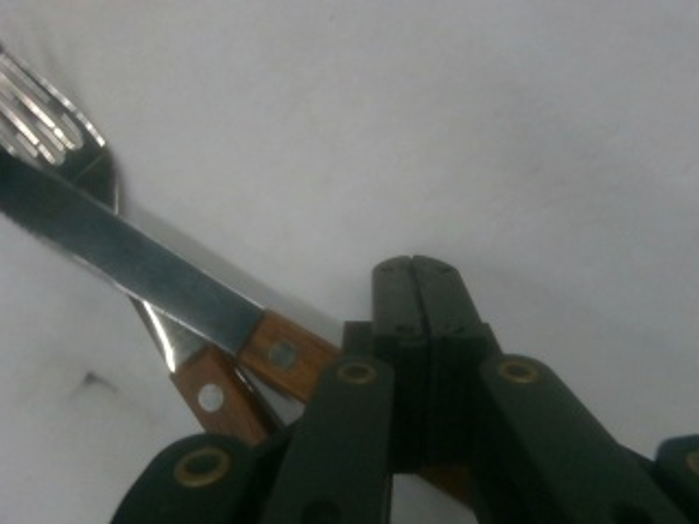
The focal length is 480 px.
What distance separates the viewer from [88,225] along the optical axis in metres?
0.097

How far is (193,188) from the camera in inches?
4.92

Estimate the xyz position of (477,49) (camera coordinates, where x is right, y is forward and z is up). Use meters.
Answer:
(0.033, 0.120, 0.054)

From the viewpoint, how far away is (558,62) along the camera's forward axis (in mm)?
117

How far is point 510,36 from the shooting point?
11.9cm

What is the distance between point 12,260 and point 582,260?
146 mm

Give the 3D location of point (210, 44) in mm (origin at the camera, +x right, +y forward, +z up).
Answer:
(-38, 130, 59)

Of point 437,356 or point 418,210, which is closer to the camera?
point 437,356

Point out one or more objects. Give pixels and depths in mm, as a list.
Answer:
- fork (9, 81): 135 mm
- knife (114, 245): 97 mm

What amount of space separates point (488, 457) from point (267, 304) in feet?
0.215

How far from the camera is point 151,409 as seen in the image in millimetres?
119

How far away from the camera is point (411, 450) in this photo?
0.076 metres

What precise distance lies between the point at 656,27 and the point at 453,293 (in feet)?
0.301

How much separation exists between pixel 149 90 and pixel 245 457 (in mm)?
110

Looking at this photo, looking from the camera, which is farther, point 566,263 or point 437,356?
point 566,263

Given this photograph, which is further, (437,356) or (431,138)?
(431,138)

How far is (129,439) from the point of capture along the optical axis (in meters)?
0.119

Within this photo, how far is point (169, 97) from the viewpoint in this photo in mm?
130
